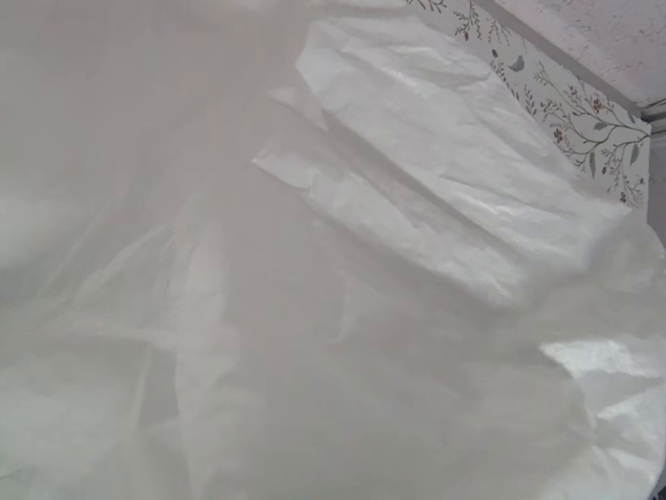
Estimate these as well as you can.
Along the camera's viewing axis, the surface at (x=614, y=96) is 27.8 inches out.
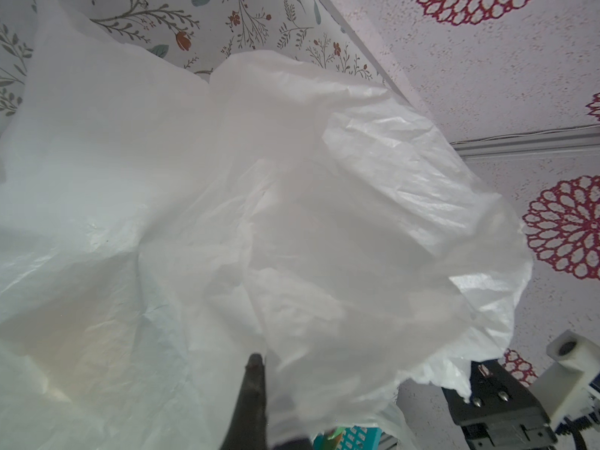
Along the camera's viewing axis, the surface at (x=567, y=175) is 25.4 inches out.
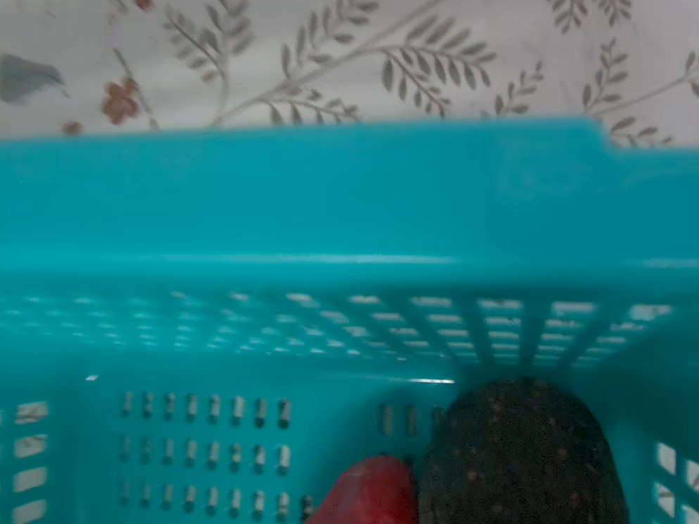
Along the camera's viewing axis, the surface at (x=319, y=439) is 6.5 inches out.
